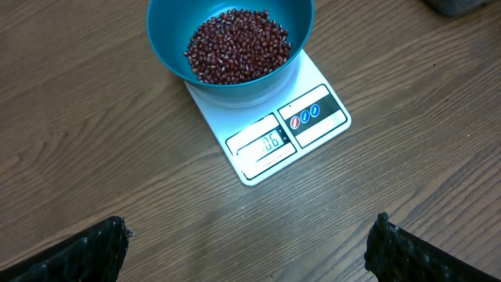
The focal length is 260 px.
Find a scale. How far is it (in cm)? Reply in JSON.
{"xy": [272, 125], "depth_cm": 30.5}
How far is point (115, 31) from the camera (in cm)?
38.3
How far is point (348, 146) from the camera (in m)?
0.314
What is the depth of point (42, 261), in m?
0.061
